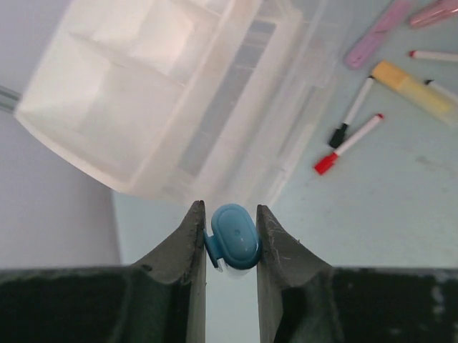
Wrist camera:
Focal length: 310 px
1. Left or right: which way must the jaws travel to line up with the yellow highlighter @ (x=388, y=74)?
Right.
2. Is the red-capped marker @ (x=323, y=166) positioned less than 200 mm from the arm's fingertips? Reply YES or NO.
NO.
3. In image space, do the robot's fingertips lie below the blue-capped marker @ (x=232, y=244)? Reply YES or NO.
NO.
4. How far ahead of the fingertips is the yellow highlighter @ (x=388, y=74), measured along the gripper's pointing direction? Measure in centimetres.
24.7 cm.
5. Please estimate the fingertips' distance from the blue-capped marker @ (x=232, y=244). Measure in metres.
0.044 m.
